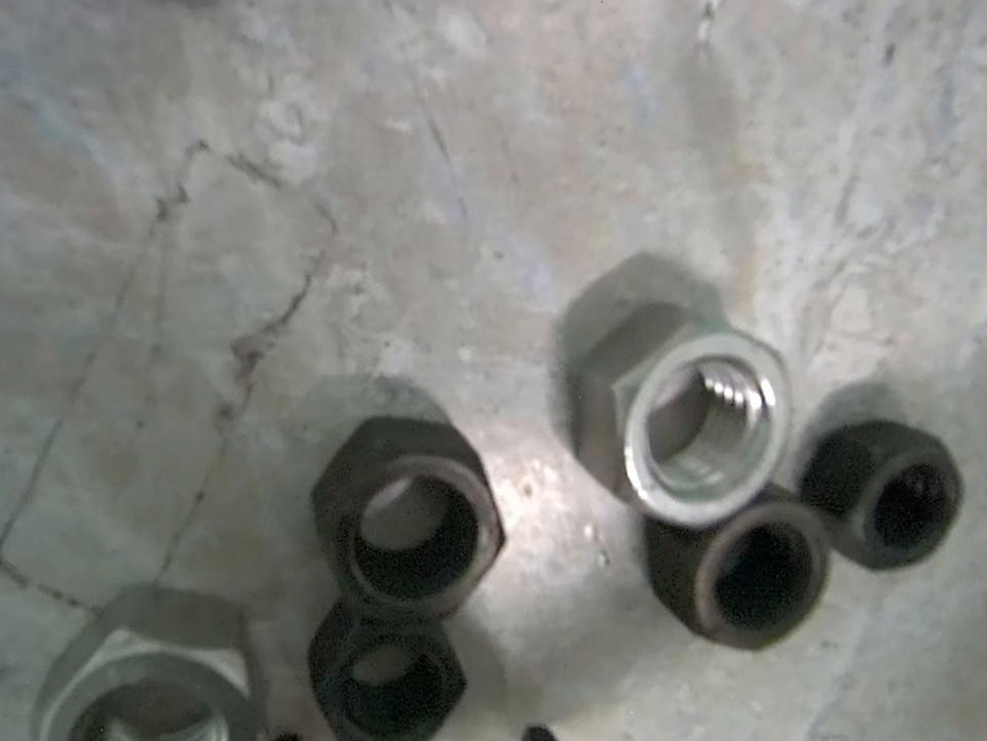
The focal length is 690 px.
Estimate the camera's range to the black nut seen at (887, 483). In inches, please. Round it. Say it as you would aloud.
four inches

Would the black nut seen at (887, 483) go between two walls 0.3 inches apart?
no

